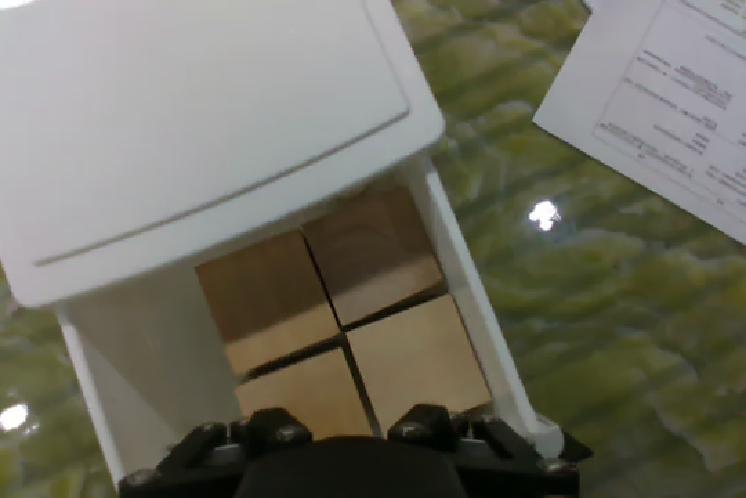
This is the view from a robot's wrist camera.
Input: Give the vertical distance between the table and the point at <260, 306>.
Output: approximately 0.148 meters
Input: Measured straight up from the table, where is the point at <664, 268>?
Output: approximately 0.000 meters
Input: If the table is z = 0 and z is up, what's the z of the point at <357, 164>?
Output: approximately 0.189 meters
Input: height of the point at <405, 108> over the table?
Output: approximately 0.189 meters
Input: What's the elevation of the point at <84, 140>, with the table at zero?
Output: approximately 0.193 meters
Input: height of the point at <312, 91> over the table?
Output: approximately 0.190 meters
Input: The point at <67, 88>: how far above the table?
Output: approximately 0.193 meters
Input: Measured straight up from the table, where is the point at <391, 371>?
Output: approximately 0.148 meters
